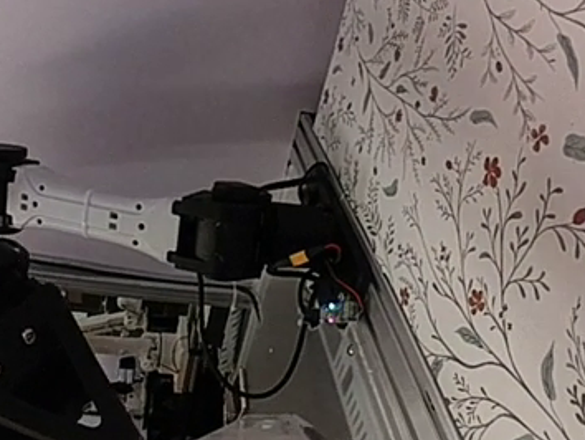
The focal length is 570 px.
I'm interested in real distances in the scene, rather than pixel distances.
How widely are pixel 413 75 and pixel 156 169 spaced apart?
1.367 ft

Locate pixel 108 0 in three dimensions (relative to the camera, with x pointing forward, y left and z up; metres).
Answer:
(0.596, 0.212, 0.253)

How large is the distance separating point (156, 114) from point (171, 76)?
5.5 centimetres

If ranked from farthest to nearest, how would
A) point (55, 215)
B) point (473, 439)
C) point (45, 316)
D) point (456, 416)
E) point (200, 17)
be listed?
point (200, 17) > point (55, 215) > point (456, 416) > point (473, 439) > point (45, 316)

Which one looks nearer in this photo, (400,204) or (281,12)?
(400,204)

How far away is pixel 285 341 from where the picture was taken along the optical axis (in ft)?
2.23

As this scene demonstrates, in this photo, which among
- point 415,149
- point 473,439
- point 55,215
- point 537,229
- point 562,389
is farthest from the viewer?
point 55,215

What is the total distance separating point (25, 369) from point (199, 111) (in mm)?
528

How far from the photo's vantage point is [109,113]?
0.68 metres

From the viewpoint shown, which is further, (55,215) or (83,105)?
(83,105)

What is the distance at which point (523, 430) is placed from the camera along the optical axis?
0.27 meters

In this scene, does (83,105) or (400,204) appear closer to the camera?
(400,204)

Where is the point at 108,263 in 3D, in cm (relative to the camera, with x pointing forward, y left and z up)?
(79.3, 26.7, -6.6)

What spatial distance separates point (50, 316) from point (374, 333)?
0.29 metres

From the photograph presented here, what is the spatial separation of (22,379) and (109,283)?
1.990 feet

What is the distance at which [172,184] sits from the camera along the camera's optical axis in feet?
2.48

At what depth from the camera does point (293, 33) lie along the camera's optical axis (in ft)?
2.16

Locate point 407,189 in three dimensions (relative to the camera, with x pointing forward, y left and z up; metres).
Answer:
(0.427, -0.088, 0.023)

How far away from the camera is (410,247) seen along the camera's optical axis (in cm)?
41.2

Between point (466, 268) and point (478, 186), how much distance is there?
0.05 meters

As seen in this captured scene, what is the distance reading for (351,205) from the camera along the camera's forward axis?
537 mm

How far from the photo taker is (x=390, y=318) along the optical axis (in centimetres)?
42.9

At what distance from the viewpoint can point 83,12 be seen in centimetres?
59.6
